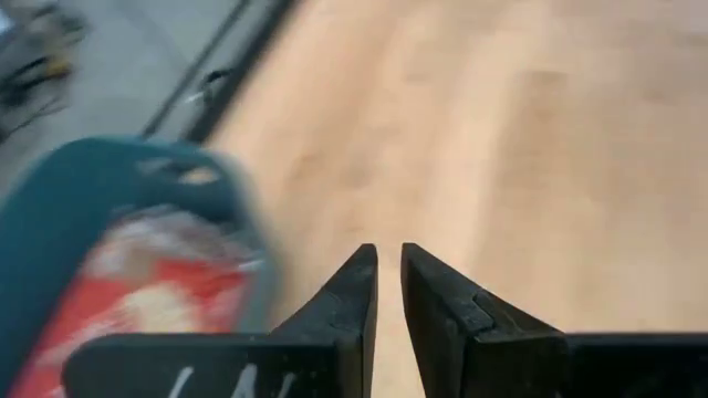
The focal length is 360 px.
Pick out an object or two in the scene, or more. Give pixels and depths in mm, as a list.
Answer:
- bag (145,265): 236 mm

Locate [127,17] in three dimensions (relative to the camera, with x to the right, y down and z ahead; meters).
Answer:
(-1.470, -1.194, 2.277)

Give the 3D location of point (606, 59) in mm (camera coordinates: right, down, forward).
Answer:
(261, -150, 370)

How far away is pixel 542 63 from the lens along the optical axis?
0.381m

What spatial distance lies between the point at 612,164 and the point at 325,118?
27.8 cm

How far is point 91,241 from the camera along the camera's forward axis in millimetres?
297

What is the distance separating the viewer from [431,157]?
1.142 feet

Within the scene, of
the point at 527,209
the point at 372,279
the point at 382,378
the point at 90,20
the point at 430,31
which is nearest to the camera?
the point at 372,279

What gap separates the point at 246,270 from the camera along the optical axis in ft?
0.774

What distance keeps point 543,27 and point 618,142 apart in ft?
0.556

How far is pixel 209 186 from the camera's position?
27.6cm

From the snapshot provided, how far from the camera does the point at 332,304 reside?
68 mm

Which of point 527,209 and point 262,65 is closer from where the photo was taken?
point 527,209

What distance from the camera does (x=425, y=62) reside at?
1.342ft

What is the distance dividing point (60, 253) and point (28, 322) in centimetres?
5.3

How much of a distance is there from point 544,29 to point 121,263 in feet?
1.548

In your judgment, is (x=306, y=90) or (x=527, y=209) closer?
(x=527, y=209)

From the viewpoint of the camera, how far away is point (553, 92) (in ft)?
1.184
